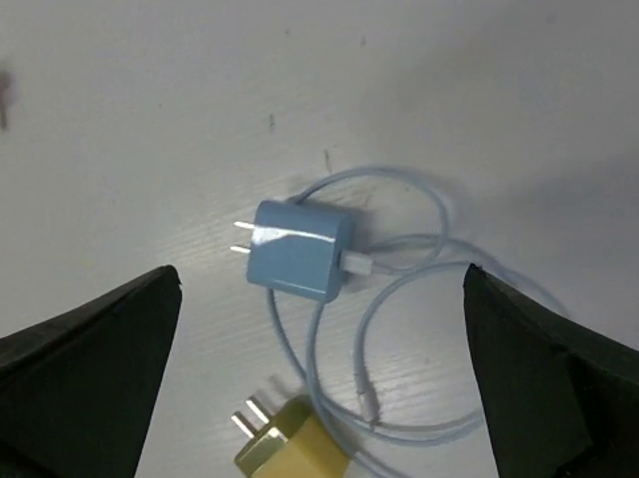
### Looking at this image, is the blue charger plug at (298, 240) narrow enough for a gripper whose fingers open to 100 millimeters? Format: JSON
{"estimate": true}

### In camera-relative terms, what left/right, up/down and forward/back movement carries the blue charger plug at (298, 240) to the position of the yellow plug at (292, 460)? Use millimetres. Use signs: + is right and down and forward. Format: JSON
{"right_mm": -4, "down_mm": 108, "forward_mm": 13}

